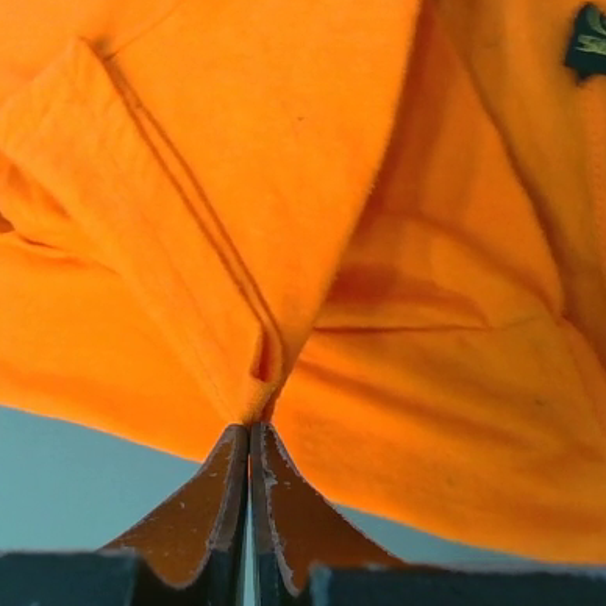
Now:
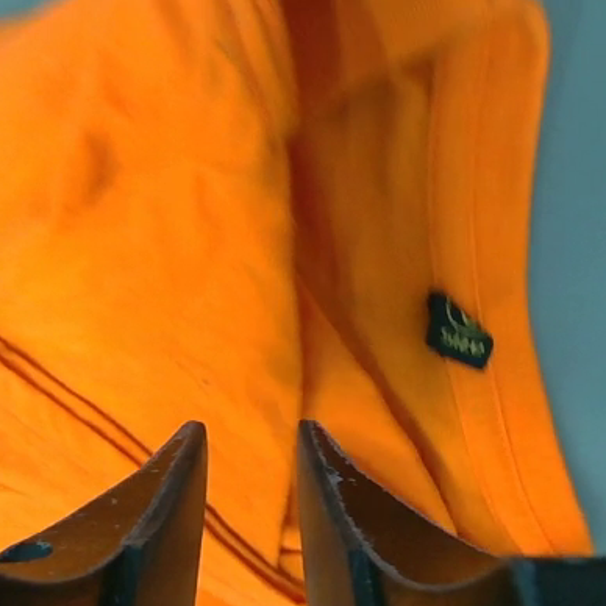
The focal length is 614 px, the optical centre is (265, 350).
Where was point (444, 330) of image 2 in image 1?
[585, 36]
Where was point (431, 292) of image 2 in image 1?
[580, 5]
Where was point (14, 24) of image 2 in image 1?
out of view
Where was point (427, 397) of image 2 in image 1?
[553, 134]
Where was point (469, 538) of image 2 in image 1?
[577, 317]
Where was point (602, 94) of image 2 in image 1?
out of view
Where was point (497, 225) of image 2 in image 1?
out of view
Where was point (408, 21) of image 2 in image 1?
out of view
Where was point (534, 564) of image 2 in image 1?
on the gripper
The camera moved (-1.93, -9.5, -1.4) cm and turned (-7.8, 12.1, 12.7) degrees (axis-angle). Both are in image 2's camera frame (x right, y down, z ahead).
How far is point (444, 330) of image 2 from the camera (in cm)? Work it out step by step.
Same point in image 1: (585, 36)
Lens distortion: small
Without the rotation = (585, 36) rotated by (7.8, -12.1, -12.7) degrees = (371, -100)
Disparity in y = -100 - 330 = -430 px
Pixels from centre = -100 - 350 = -450 px
Depth = (focal length × move down - pixels from centre × move ahead) / disparity = (614 × (-9.5) - (-450) × (-1.4)) / (-430) = (-5833 - 630) / (-430) = -6463 / (-430) = 15.0 cm
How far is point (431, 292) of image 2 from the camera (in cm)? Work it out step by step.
Same point in image 1: (580, 5)
Lens distortion: small
Without the rotation = (580, 5) rotated by (7.8, -12.1, -12.7) degrees = (361, -134)
Disparity in y = -134 - 292 = -426 px
Pixels from centre = -134 - 350 = -484 px
Depth = (focal length × move down - pixels from centre × move ahead) / disparity = (614 × (-9.5) - (-484) × (-1.4)) / (-426) = (-5833 - 677.6) / (-426) = -6510.6 / (-426) = 15.3 cm
